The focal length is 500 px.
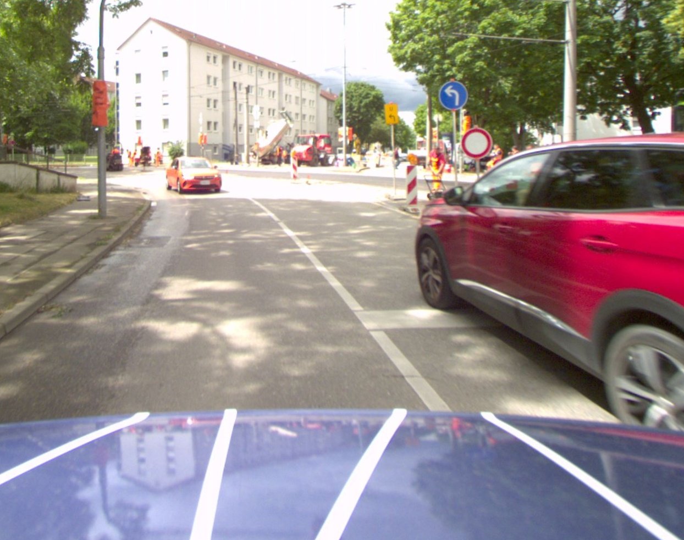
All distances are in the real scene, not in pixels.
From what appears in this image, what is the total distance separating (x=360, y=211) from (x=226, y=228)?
484cm

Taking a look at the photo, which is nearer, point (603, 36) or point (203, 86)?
point (603, 36)

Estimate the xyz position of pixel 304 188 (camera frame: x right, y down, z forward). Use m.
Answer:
(-1.81, -3.55, 22.28)

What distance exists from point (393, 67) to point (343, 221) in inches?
824

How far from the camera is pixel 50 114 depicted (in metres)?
55.7

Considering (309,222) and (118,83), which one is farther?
(118,83)

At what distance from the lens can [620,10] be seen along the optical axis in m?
33.8

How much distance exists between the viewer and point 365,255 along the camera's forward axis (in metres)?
8.78

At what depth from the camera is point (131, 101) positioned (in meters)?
53.2

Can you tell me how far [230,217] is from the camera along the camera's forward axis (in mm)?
12944

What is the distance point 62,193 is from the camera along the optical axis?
14961mm

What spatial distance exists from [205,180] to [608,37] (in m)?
23.1

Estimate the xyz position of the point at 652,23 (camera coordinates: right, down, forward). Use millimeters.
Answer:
(17292, -14205, 30888)

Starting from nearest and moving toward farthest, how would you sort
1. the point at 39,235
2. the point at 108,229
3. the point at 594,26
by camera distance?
1. the point at 39,235
2. the point at 108,229
3. the point at 594,26

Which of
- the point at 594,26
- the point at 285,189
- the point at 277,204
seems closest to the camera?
the point at 277,204

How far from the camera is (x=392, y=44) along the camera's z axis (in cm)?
3176

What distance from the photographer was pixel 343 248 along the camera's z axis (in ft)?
30.9

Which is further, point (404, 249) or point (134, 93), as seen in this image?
point (134, 93)

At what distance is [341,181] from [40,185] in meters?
15.6

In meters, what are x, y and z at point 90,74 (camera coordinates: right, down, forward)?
(-6.33, -4.78, 10.97)

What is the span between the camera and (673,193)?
2814 millimetres

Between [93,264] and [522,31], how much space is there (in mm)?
30484

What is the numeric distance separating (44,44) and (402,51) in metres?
22.6
